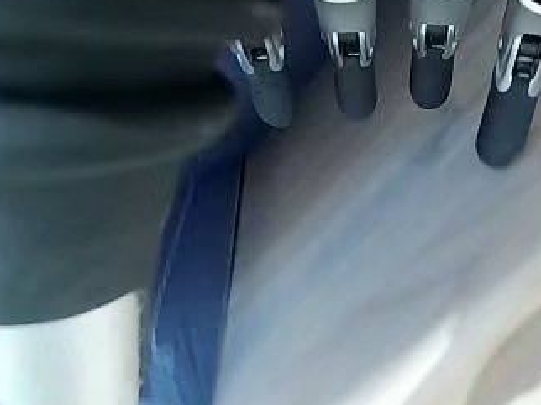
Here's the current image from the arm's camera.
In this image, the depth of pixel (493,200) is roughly 15.8 centimetres.
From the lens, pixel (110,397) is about 8.0 centimetres away.
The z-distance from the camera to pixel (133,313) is 8.0 centimetres.
